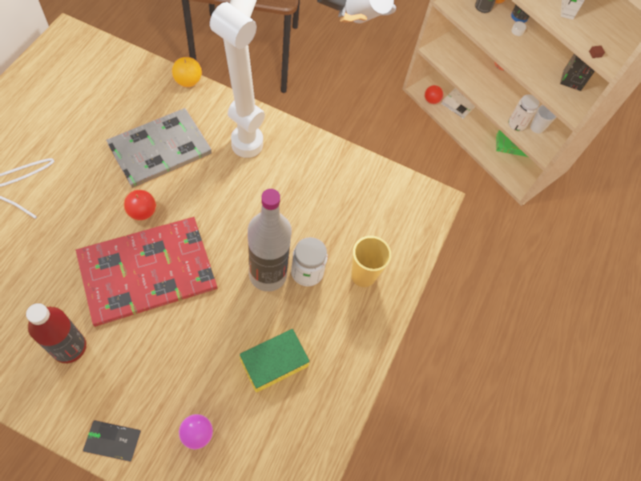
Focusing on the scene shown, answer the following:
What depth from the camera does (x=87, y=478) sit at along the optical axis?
1.866 metres

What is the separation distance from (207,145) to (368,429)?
1.152 metres

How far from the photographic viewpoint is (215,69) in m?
2.634

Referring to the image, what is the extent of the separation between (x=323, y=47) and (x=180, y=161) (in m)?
1.644

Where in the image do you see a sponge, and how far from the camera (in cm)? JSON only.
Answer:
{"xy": [274, 360], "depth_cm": 110.0}

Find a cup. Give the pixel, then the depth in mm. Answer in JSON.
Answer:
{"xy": [370, 258], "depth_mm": 1211}

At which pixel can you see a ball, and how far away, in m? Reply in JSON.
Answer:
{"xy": [195, 431], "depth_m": 1.013}

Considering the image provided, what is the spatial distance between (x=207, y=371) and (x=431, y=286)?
1.306 metres

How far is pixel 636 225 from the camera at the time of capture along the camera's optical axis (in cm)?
246.9

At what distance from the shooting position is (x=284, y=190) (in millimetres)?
1303

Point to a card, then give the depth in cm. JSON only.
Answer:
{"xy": [111, 440], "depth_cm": 104.6}

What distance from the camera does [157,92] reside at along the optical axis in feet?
4.558

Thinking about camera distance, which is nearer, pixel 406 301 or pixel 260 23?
pixel 406 301

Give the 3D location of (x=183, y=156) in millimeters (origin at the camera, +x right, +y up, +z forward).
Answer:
(-292, 179, 1300)

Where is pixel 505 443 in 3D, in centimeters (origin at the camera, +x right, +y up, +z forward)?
(61.6, -67.8, 202.9)

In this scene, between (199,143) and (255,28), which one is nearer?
(255,28)

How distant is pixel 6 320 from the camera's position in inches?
44.24

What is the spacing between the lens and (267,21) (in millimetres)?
2789

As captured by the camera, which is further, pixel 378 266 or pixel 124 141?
pixel 124 141

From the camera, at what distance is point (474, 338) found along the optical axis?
218.6 centimetres

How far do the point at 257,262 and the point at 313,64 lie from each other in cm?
180.9
